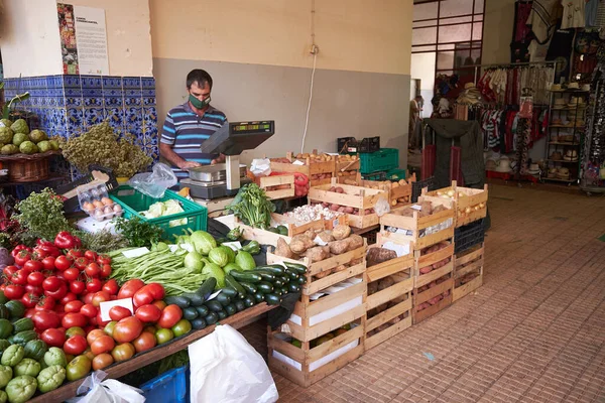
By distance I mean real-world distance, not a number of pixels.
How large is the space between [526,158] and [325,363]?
8.69 metres

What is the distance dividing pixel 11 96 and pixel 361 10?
427 cm

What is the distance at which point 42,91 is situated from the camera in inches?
154

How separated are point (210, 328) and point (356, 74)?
16.1 feet

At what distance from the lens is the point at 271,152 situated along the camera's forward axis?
5719 mm

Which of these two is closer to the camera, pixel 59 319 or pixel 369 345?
pixel 59 319

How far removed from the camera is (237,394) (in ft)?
7.82

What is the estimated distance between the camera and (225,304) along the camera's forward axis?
2572mm

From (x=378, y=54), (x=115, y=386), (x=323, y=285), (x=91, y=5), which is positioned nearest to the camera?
(x=115, y=386)

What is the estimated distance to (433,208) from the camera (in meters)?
4.25

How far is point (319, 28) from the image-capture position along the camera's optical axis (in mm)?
6031

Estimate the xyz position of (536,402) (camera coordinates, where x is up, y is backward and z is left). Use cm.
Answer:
(-118, -295, -138)

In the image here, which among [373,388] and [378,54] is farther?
[378,54]

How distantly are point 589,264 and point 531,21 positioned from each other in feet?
23.2

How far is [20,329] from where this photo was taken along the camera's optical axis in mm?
2117

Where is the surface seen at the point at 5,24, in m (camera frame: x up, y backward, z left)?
(1.48, -4.20, 2.49)

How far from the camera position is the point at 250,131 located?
11.9 feet

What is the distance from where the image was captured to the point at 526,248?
19.5ft

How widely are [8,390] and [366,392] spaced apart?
1949 mm

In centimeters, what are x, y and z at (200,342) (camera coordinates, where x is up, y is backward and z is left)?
(-67, -238, 48)

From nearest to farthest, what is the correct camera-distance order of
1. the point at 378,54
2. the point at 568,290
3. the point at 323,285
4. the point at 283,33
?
1. the point at 323,285
2. the point at 568,290
3. the point at 283,33
4. the point at 378,54

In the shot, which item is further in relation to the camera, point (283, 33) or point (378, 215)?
point (283, 33)

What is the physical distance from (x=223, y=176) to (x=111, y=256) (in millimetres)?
1245
